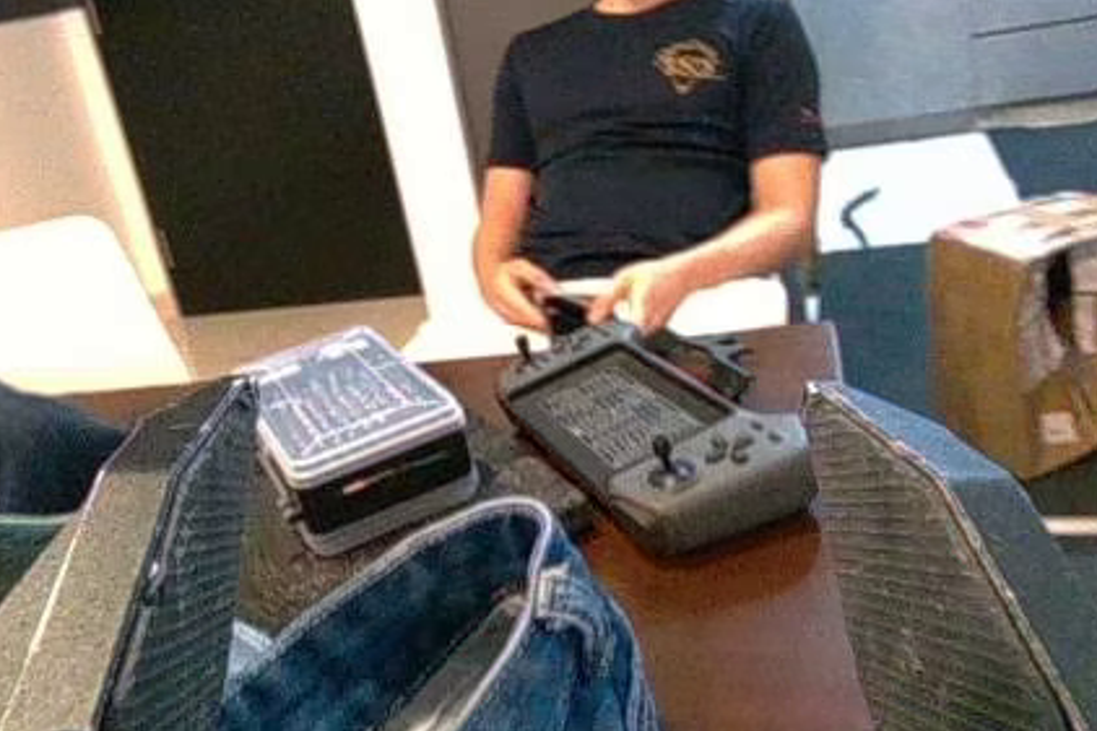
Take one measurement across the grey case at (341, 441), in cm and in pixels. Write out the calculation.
Real size ≈ 9.2 cm
Edges: (271, 471), (454, 395)
Apparent size = sqrt((454 - 271)^2 + (471 - 395)^2) = 198 px
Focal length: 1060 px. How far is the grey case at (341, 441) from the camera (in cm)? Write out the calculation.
Distance = focal length * real size / apparent size = 1060 * 9.2 / 198 = 49.3 cm
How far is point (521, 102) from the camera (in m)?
1.37
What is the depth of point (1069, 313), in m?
1.42
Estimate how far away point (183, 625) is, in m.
0.08
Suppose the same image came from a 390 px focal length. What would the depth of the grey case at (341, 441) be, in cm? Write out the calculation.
Distance = focal length * real size / apparent size = 390 * 9.2 / 198 = 18.1 cm
